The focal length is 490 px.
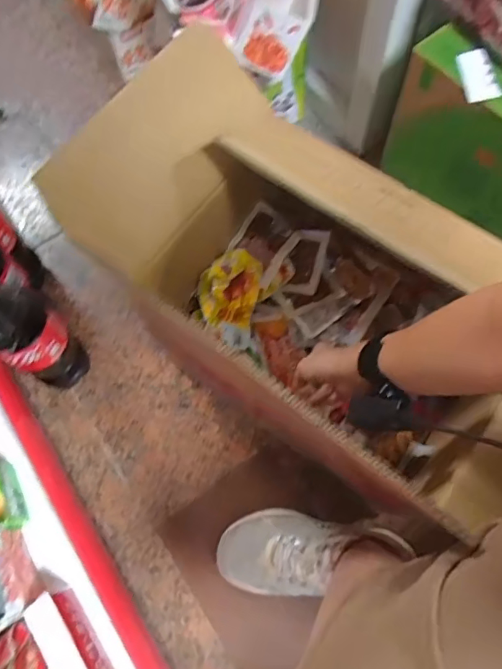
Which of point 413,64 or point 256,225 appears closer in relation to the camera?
point 413,64

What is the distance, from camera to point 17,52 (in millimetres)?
1042

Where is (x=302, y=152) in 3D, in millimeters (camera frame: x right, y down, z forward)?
(59, -207, 562)

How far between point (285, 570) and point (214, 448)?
0.206 meters

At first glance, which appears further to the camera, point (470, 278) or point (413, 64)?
point (413, 64)

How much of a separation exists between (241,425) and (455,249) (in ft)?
1.315

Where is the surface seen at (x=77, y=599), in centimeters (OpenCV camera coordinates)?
(-20.4, 31.1, 58.0)

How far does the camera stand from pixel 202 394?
2.549 ft

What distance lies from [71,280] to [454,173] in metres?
0.625

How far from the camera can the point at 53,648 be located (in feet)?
1.632

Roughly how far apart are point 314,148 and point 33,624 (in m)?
0.598

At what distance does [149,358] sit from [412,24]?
618mm

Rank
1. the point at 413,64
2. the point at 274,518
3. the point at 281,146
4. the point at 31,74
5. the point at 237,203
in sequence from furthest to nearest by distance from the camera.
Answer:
the point at 31,74, the point at 237,203, the point at 274,518, the point at 413,64, the point at 281,146

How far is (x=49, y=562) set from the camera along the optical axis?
1.967 ft

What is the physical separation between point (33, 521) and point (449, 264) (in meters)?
0.576

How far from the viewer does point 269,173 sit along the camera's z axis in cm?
52.6

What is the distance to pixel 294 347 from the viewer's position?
734 mm

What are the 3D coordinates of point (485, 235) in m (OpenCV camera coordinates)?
(0.269, -0.114, 0.568)

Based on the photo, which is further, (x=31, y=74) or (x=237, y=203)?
(x=31, y=74)

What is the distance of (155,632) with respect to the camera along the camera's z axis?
0.657m

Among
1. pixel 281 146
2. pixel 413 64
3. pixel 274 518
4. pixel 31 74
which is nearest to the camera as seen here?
pixel 281 146

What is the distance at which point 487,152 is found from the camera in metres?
0.616

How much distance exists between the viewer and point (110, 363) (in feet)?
2.614
